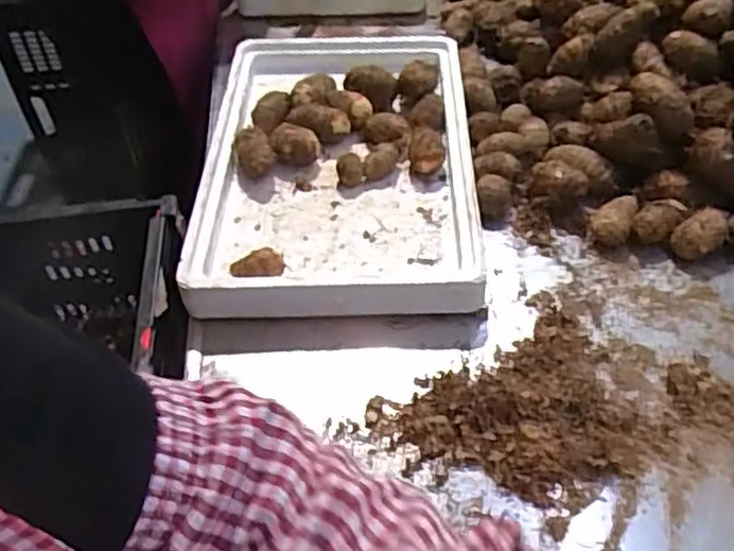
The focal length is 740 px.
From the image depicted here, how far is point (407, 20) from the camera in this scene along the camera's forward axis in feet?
3.782

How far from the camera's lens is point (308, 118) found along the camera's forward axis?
0.916 metres

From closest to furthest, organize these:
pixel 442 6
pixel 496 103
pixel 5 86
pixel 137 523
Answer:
pixel 137 523 < pixel 496 103 < pixel 442 6 < pixel 5 86

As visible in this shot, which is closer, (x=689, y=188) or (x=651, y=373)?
(x=651, y=373)

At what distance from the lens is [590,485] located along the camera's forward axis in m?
0.603

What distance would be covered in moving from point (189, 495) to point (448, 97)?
746 millimetres

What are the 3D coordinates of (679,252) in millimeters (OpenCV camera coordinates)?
(327, -24, 772)

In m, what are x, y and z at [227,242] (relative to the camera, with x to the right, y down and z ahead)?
(-0.154, -0.036, 0.814)

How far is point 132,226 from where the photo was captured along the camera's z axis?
823 millimetres

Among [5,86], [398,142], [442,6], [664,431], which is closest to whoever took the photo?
[664,431]

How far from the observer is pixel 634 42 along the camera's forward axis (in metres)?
0.874

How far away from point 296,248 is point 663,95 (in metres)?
0.442

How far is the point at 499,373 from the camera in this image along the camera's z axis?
683mm

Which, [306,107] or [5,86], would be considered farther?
[5,86]

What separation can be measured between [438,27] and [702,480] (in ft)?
2.662

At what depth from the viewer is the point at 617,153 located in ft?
2.736

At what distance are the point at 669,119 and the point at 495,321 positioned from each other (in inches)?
11.92

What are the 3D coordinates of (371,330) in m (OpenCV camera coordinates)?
(0.005, 0.055, 0.731)

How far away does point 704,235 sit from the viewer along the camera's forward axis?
29.86 inches

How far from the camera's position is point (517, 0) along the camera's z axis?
111.0 cm

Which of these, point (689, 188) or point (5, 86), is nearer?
point (689, 188)

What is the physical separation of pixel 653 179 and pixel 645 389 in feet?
0.877

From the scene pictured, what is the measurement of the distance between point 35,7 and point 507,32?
0.912m
